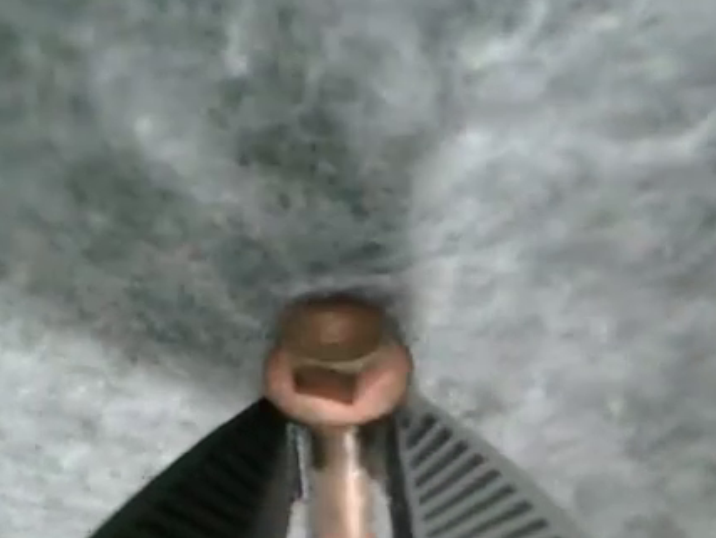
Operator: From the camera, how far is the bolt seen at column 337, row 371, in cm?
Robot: Somewhere near 9.5cm.
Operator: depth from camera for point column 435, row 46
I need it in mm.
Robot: 79mm, roughly.
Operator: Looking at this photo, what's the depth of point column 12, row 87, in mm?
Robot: Roughly 87mm.
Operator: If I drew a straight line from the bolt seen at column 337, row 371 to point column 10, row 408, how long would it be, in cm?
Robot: roughly 5.8cm
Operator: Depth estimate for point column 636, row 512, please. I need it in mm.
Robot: Close to 121mm.
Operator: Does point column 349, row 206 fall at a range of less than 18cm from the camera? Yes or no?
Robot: yes
